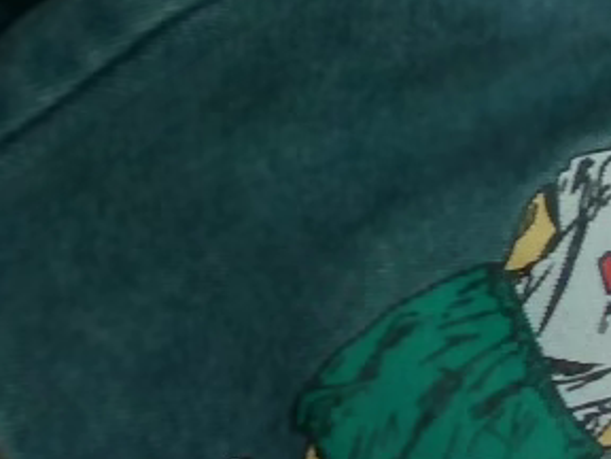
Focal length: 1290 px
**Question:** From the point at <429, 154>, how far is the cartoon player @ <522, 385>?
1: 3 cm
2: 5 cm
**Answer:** 2

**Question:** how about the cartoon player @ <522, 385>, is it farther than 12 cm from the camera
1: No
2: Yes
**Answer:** 2

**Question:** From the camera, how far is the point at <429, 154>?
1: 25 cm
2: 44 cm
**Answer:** 1

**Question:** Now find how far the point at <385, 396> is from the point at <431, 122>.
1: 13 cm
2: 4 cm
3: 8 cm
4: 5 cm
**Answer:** 4

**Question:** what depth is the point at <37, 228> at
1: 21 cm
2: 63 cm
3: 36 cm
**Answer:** 1

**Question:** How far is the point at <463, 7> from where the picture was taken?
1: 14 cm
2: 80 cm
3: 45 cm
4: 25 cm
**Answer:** 4

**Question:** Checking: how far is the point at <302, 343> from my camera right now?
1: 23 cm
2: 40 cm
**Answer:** 1

